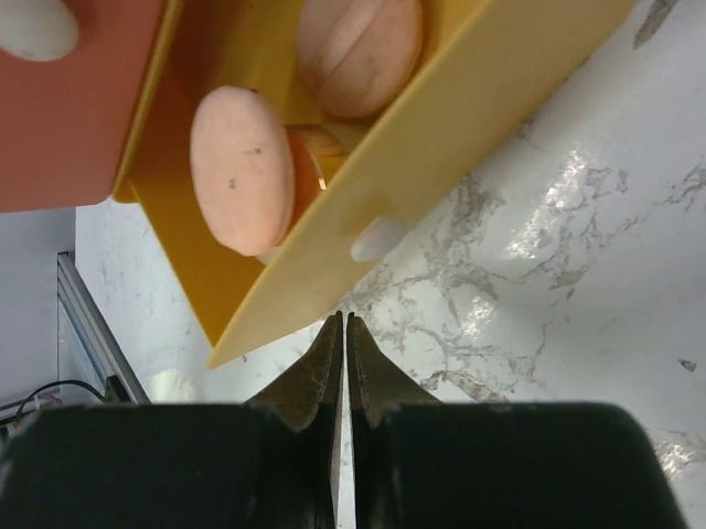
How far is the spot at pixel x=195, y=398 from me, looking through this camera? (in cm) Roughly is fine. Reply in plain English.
Its depth is about 36 centimetres.

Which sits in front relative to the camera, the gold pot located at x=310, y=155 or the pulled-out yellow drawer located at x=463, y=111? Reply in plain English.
The pulled-out yellow drawer, by the look of it.

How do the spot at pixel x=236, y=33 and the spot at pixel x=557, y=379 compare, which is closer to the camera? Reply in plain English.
Going with the spot at pixel x=557, y=379.

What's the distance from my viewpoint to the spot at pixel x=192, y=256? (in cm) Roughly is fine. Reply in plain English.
Close to 21 centimetres.

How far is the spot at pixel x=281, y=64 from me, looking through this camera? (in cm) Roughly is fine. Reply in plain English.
Close to 21 centimetres.

